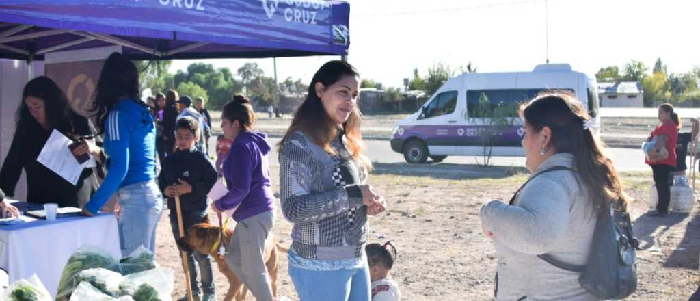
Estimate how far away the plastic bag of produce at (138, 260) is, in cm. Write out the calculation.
Edge pixels: (119, 264), (154, 255)
Actual size ≈ 12.0 cm
Apparent size = √((154 − 119)² + (264 − 255)²) = 36 px
Focal length ≈ 680 px
Distance from the camera = focal length × actual size / apparent size = 680 × 12.0 / 36 = 226.7 cm
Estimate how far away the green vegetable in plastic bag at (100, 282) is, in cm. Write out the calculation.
Edge pixels: (76, 276), (120, 290)
Actual size ≈ 12.4 cm
Apparent size = √((120 − 76)² + (290 − 276)²) = 46 px
Distance from the camera = focal length × actual size / apparent size = 680 × 12.4 / 46 = 183.3 cm
